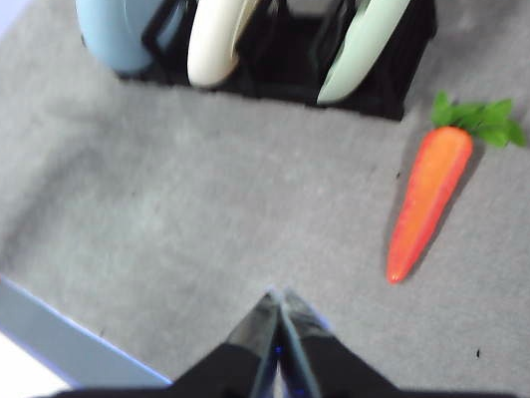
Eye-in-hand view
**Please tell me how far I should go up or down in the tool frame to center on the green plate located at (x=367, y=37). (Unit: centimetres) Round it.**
Looks like 7 cm up.

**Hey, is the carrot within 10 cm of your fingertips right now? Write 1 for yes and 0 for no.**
0

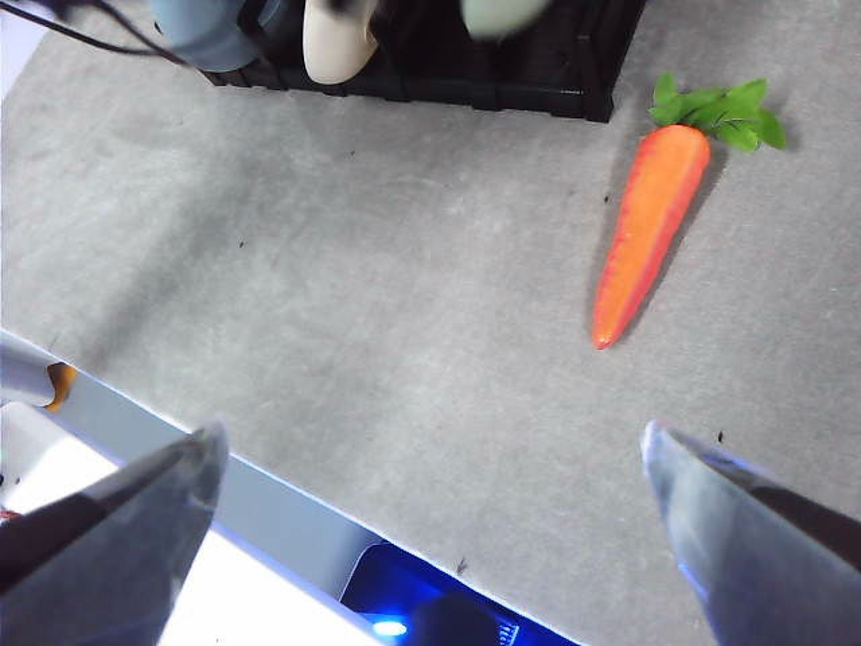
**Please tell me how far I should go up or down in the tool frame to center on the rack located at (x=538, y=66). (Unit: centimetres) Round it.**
Looks like 8 cm up.

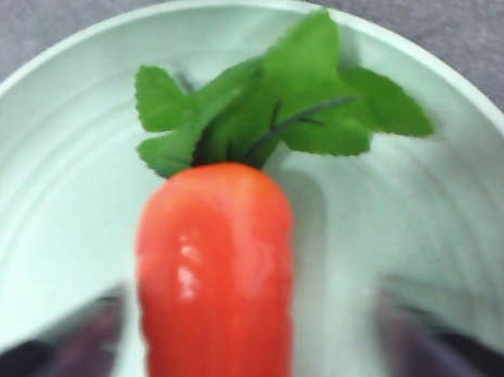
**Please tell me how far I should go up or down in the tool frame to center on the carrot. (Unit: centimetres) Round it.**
Looks like 1 cm up.

